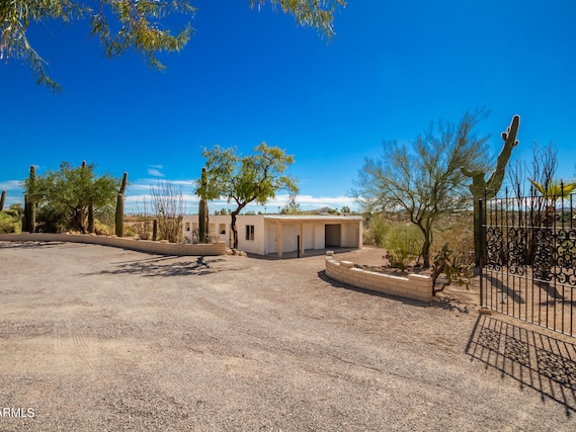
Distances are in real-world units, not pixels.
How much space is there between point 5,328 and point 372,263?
12.4 m

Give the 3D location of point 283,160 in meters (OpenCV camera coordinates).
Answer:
(-0.19, -2.66, 15.06)

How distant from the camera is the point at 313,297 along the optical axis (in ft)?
23.3

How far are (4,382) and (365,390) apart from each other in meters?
3.69

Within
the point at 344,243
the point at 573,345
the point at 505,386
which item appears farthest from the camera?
the point at 344,243

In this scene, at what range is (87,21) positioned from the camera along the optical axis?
4.71 m

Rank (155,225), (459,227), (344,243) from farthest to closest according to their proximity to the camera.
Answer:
(344,243) > (155,225) > (459,227)

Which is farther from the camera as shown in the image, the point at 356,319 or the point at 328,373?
the point at 356,319

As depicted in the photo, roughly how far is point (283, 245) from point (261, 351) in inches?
609

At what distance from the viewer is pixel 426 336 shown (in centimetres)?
481

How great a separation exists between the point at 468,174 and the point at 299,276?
695 cm

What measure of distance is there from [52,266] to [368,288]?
10526 millimetres

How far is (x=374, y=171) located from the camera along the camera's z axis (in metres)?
12.2

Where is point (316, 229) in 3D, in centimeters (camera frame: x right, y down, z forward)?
(193, 90, 2125)

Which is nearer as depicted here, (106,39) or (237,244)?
(106,39)

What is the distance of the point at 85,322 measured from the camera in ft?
17.0

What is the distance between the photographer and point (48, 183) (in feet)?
65.3

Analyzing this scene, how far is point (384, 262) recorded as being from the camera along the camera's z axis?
14207mm

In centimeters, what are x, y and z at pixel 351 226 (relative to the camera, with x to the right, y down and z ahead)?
(456, 73, 2241)

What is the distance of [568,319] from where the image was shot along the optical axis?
19.4ft

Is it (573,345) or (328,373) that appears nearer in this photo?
(328,373)

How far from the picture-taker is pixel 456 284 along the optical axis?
8848 mm

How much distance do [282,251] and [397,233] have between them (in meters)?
7.25
